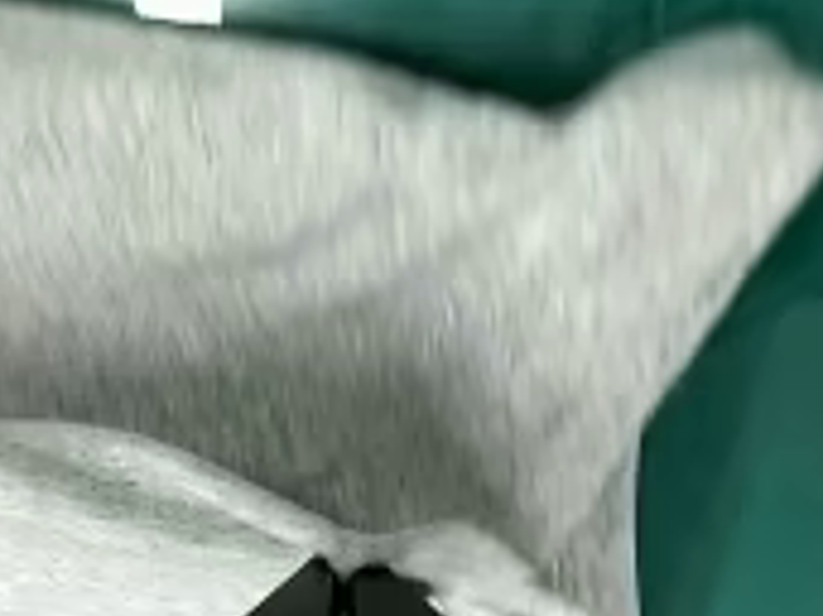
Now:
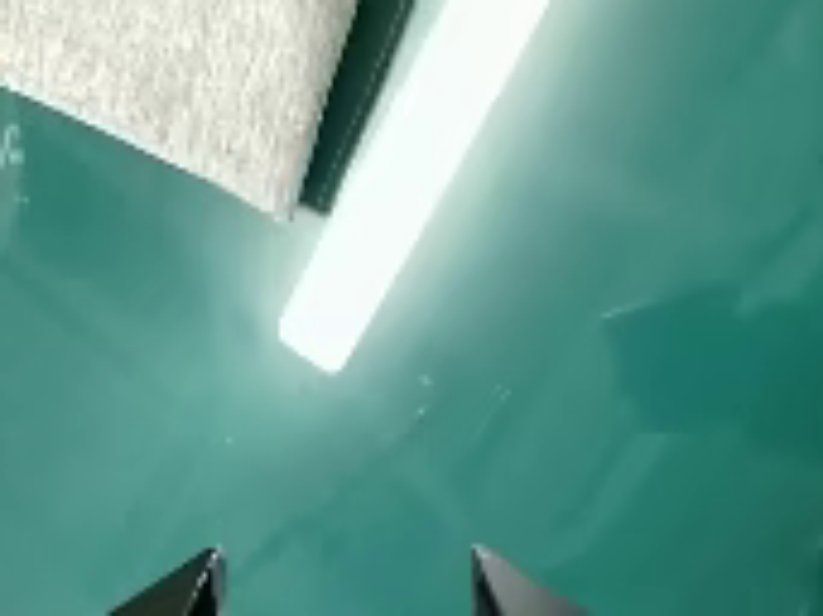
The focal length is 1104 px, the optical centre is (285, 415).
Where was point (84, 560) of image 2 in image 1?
out of view
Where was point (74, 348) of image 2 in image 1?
out of view
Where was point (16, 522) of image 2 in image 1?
out of view
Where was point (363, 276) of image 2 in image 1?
out of view
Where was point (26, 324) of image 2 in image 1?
out of view
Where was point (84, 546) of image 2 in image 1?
out of view
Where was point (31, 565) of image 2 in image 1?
out of view
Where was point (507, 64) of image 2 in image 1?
out of view
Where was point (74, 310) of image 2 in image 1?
out of view
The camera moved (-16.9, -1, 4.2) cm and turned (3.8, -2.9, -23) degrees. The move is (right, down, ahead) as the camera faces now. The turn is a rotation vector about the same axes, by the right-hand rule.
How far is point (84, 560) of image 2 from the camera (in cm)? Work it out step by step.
In image 1: out of view, so can't triangulate
Estimated depth ~ 31.8 cm
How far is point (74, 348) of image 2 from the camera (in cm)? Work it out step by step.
In image 1: out of view, so can't triangulate
Estimated depth ~ 30.0 cm
